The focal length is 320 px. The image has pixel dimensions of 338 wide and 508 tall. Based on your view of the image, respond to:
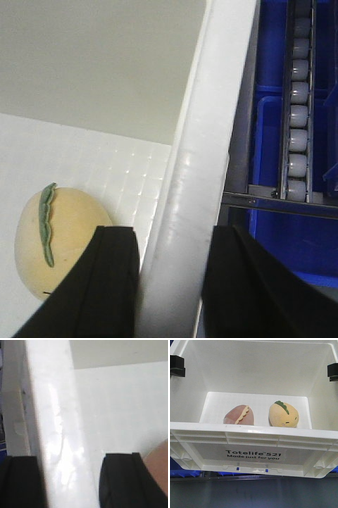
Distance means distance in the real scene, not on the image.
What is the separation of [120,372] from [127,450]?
0.087m

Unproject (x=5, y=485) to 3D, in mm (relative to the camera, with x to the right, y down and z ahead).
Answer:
(-22, 17, 92)

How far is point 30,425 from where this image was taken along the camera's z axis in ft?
0.388

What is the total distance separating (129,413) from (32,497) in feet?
0.886

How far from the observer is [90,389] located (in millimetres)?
343

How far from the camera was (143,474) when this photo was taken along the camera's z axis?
0.096m

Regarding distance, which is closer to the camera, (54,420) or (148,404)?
(54,420)

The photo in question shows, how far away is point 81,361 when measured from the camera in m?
0.324

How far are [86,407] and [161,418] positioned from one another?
0.085 meters

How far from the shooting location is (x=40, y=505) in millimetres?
88

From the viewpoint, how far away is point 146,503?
85 mm

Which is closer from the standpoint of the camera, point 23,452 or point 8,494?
point 8,494

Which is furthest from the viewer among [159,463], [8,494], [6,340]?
[159,463]

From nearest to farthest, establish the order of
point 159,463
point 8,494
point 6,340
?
1. point 8,494
2. point 6,340
3. point 159,463

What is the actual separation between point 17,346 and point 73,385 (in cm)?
3.8

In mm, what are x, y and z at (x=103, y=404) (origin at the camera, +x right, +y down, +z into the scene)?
(20, -21, 343)

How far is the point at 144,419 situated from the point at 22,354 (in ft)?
0.829

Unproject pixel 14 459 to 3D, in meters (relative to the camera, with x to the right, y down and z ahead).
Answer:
(-0.022, 0.011, 0.103)

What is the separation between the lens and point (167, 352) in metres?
0.351

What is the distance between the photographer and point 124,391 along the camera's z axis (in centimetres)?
35.4

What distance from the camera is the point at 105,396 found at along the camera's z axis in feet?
1.135

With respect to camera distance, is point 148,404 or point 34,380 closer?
point 34,380
